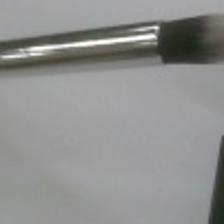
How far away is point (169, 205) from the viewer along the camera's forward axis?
20.0 cm

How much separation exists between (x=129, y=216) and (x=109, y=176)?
0.022 m

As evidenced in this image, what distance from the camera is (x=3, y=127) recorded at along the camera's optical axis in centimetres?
24.1

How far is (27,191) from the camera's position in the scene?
0.211 m

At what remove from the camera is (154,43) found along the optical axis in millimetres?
85

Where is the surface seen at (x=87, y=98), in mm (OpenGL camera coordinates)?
(-13, 7, -248)

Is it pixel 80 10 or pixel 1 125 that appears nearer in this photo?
pixel 1 125

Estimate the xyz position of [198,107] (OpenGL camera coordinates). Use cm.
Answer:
(3.8, 0.2, -23.6)

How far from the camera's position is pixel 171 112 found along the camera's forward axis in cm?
23.5

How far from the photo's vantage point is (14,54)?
9.3 cm

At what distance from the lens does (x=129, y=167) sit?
0.215m

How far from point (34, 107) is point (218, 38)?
0.579 feet

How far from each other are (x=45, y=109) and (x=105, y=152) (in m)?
0.043

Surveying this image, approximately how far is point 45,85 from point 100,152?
58 millimetres

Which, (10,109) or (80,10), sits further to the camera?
(80,10)

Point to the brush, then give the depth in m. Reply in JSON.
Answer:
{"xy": [52, 52], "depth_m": 0.090}

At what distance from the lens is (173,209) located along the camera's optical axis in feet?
0.651
